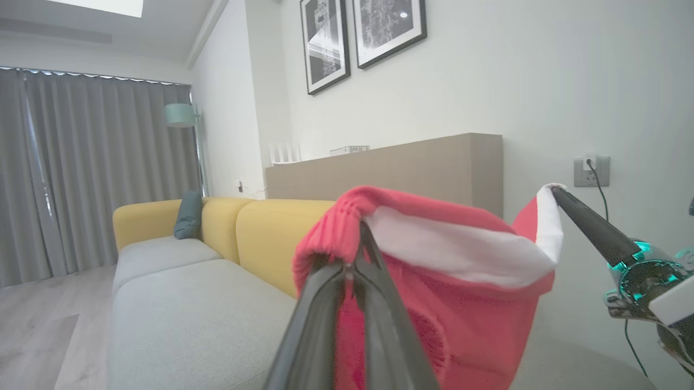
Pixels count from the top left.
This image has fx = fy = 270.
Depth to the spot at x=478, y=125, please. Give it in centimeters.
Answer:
approx. 104.1 cm
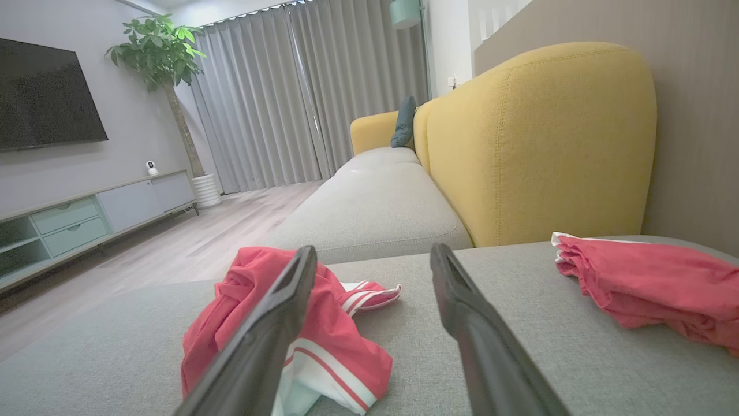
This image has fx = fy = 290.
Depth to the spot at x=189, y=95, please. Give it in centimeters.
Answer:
approx. 357.1 cm
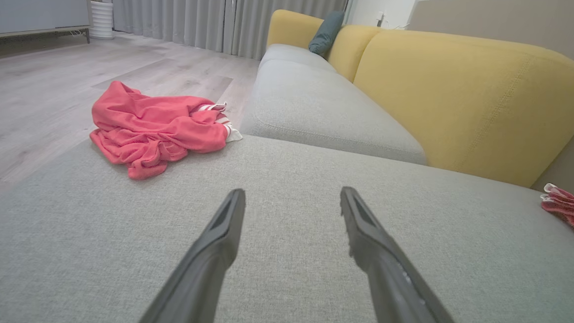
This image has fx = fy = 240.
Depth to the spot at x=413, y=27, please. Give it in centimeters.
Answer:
approx. 163.6 cm
